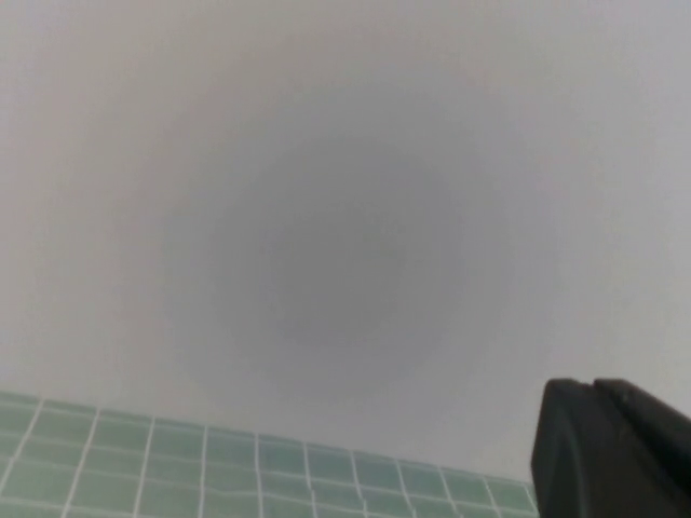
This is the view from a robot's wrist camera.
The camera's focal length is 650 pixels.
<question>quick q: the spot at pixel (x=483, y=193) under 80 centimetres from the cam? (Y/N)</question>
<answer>Y</answer>
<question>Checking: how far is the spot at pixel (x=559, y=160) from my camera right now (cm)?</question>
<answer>53.5 centimetres</answer>
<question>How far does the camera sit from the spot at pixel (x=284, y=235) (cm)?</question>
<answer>51.9 centimetres</answer>
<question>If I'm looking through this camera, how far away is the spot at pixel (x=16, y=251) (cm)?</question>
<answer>49.1 centimetres</answer>
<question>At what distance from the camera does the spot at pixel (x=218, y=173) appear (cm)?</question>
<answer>49.4 centimetres</answer>
